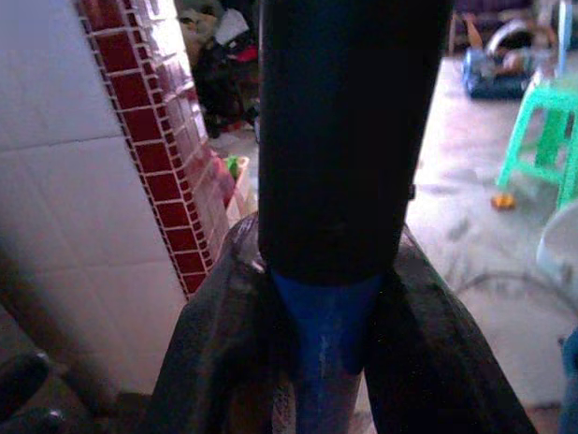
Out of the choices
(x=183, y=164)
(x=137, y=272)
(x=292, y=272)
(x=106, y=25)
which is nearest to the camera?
(x=292, y=272)

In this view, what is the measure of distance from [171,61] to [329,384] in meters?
0.545

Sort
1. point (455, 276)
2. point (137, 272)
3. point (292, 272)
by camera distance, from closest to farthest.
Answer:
point (292, 272) → point (137, 272) → point (455, 276)

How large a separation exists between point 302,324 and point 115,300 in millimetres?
751

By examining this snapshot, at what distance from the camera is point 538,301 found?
1083 mm

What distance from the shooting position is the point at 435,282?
66 mm

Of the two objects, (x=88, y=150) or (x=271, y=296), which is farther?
(x=88, y=150)

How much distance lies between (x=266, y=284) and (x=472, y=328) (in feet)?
0.111

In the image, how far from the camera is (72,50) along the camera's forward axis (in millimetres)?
476

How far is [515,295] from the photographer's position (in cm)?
111.5

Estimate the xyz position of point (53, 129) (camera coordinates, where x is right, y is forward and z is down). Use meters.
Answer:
(-0.337, 0.539, -0.125)

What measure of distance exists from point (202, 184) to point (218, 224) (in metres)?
0.091

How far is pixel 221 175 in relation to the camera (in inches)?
28.45

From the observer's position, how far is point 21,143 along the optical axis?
55.6 cm

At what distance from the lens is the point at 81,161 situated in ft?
1.849

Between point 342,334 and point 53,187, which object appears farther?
point 53,187

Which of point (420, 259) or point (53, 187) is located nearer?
point (420, 259)

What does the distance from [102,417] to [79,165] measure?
58.9 cm

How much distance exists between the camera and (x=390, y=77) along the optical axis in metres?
0.065

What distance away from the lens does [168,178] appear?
560 millimetres

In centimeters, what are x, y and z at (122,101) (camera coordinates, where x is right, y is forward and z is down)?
(-22.2, 50.1, -15.4)

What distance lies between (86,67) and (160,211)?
223 mm

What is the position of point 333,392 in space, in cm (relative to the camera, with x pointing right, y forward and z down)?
(0.9, 7.7, 3.5)
